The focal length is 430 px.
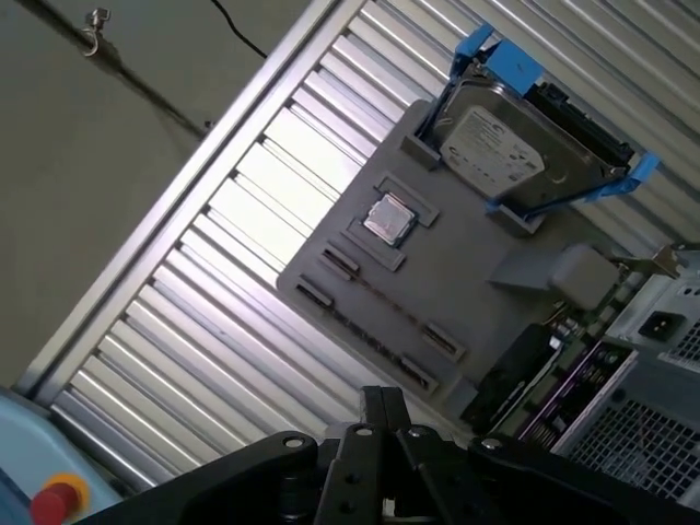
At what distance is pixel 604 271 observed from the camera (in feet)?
0.77

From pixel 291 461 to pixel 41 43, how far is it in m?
1.48

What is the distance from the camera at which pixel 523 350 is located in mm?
321

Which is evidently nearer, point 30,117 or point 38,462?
point 38,462

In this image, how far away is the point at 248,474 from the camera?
0.09 meters

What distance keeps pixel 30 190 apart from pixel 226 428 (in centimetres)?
115.0

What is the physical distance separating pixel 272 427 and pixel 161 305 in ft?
0.48

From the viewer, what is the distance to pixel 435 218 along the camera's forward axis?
1.212 feet

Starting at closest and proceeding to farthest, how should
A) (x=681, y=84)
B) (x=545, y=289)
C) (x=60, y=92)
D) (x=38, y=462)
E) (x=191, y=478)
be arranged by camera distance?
1. (x=191, y=478)
2. (x=545, y=289)
3. (x=38, y=462)
4. (x=681, y=84)
5. (x=60, y=92)

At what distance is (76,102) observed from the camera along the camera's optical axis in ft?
3.78

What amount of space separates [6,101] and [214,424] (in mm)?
1265

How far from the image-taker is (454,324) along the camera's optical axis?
37.1 centimetres

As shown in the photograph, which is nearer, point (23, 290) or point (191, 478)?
point (191, 478)

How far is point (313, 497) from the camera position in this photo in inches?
4.01

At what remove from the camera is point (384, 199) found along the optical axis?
1.175 feet

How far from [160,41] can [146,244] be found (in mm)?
1024

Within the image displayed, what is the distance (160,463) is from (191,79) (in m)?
1.06

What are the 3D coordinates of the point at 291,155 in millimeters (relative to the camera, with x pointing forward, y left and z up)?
(377, 52, 97)

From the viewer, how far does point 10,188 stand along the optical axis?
3.821 ft

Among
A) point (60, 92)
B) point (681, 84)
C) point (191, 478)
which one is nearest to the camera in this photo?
point (191, 478)

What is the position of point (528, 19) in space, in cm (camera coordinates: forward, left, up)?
(37.6, -15.7, 21.8)

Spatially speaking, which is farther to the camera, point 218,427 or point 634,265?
point 218,427

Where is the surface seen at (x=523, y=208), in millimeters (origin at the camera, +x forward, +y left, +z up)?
(333, -133, 45)
